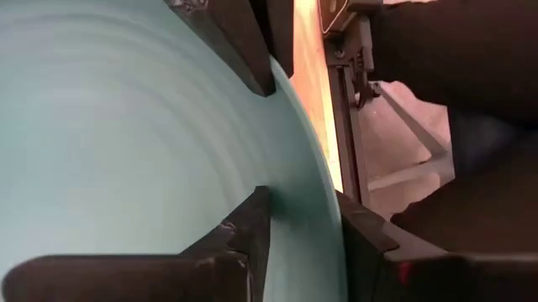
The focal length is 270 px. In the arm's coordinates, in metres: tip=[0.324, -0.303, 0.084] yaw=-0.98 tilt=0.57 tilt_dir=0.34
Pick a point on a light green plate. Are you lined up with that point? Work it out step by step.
Light green plate: at (143, 141)
Going straight down, the gripper lands at: (296, 201)
Offset right in the picture ≈ -0.068 m
Offset up in the picture ≈ 0.029 m
Picture right, in the arm's axes = (cos(yaw), sin(yaw)) = (cos(-0.98), sin(-0.98)) = (0.557, -0.830)
Picture up, in the arm's axes = (-sin(yaw), cos(yaw)) = (0.830, 0.557)
Move = offset right × picture right + offset up × picture up = -0.068 × (0.557, -0.830) + 0.029 × (0.830, 0.557) = (-0.014, 0.073) m
Target = tip + move = (0.324, -0.303) + (-0.014, 0.073) = (0.310, -0.230) m
Distance to move = √((-0.014)² + 0.073²) = 0.074 m
Lined up (within 0.02 m)? 0.074 ≥ 0.02, so no
